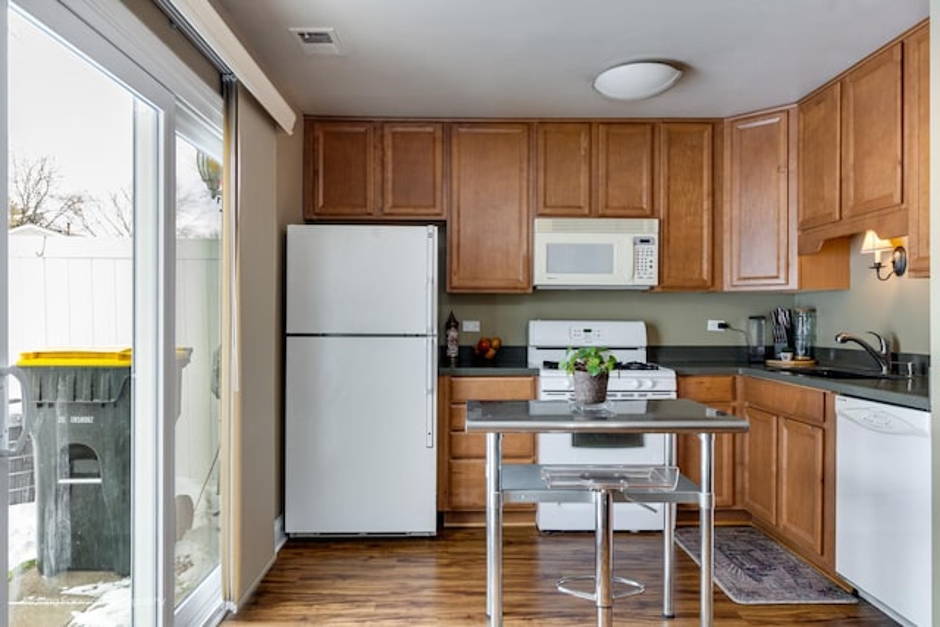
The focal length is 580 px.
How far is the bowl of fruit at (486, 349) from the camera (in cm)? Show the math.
Edge pixels: (486, 336), (486, 365)
True span ≈ 18.8 cm
Span in pixels = 365 - 336 = 29 px
Depth = focal length * true span / span in pixels = 580 * 18.8 / 29 = 376.0 cm
